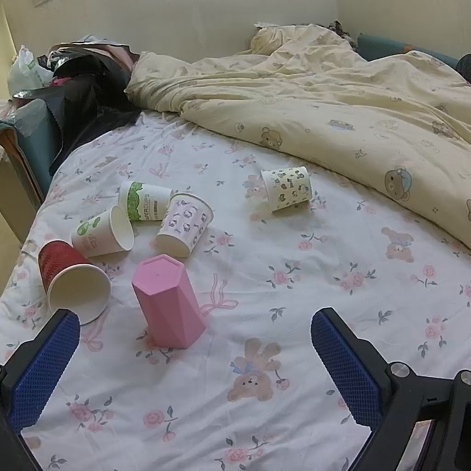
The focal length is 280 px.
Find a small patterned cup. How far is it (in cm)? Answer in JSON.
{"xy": [287, 187], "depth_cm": 40.0}
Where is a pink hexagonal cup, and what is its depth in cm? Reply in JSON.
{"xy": [168, 304], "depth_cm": 25.6}
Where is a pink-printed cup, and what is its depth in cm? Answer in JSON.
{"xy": [186, 224], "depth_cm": 38.0}
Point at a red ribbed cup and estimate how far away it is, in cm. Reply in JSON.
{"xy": [71, 281], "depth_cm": 31.7}
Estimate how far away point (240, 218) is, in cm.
44.8
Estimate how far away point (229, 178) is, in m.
0.541
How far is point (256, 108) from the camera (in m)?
0.601
